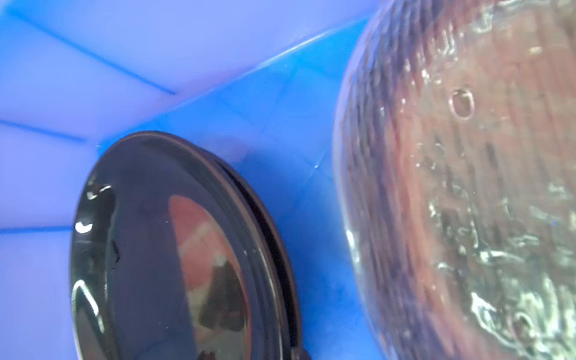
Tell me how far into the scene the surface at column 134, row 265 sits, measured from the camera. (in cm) It's roughly 15.1 centimeters from the lens.
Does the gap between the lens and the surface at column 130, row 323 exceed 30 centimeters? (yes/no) no
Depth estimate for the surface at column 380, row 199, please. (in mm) Looks like 98 millimeters.
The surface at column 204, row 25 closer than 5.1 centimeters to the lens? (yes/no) no
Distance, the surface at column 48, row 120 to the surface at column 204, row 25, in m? Straight line: 0.123 meters.
